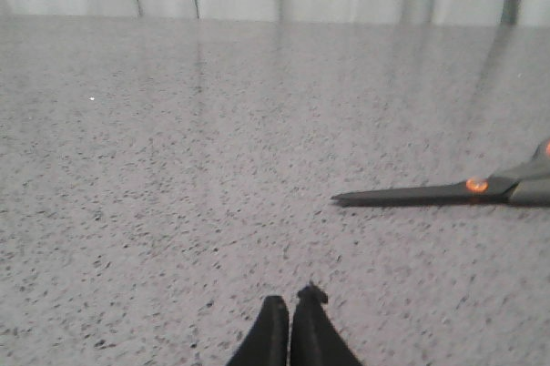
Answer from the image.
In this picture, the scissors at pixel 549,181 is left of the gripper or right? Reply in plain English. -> To reach the scissors at pixel 549,181, the hand has to go right.
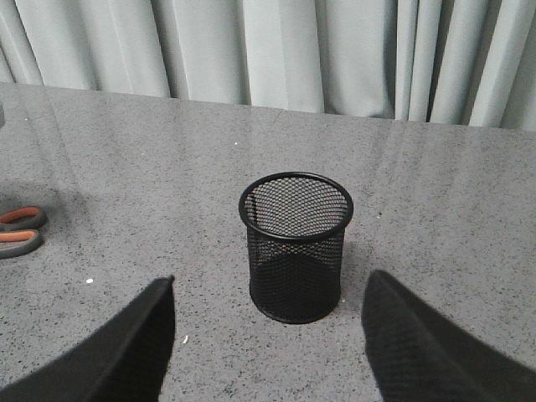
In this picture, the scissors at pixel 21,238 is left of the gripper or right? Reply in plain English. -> To reach the scissors at pixel 21,238, the hand has to go left.
